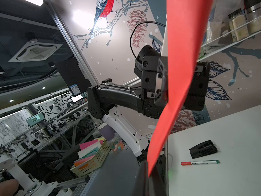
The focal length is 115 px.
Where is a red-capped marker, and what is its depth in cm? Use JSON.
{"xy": [200, 162], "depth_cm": 45.8}
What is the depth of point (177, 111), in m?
0.063
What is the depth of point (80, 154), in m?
0.766
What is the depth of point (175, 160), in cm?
53.3
